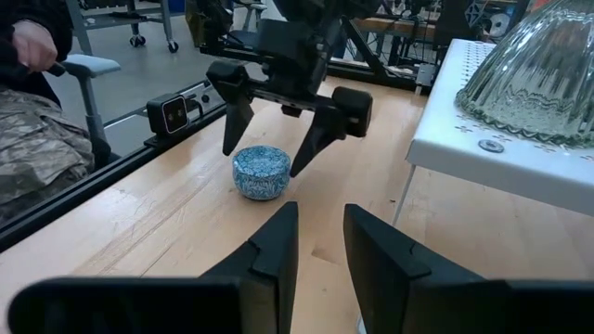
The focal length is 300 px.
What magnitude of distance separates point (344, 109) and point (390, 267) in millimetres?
250

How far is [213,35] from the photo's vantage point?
32.69 inches

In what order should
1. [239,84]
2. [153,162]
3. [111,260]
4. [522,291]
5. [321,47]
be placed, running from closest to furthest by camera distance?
[522,291] < [111,260] < [321,47] < [239,84] < [153,162]

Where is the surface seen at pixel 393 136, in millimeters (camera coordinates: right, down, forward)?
(153, -48, 477)

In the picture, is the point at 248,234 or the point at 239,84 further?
the point at 239,84

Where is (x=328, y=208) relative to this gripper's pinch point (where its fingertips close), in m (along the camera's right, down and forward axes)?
(0.023, 0.025, 0.212)

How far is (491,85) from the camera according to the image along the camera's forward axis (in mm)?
149

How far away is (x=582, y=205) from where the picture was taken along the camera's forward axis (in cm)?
11.3

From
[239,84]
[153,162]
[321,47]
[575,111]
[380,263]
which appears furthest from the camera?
[153,162]

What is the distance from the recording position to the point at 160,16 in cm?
353.9

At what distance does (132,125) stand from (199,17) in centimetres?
167.8

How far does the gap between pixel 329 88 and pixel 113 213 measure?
0.49 m

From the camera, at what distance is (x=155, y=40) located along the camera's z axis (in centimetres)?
412.5

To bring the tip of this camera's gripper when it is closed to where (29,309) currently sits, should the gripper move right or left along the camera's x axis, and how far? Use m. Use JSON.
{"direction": "left", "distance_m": 0.041}

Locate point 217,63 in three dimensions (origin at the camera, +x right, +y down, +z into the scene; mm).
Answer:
(-88, -116, 335)

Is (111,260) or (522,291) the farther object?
(111,260)

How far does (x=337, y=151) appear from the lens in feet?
1.39

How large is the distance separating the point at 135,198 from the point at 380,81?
57.9 cm

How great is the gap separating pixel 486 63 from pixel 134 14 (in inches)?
168.34

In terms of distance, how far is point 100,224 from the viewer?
11.10 inches

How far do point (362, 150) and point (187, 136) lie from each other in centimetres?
25.6

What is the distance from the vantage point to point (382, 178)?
37.6 cm

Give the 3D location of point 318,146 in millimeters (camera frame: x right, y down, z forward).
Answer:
(23, -21, 308)

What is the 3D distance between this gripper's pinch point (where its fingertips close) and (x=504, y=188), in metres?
0.08

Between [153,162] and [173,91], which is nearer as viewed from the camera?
[153,162]

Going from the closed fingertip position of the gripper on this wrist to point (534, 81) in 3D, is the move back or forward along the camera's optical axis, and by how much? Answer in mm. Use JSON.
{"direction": "forward", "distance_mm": 31}

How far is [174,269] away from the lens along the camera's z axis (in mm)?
244
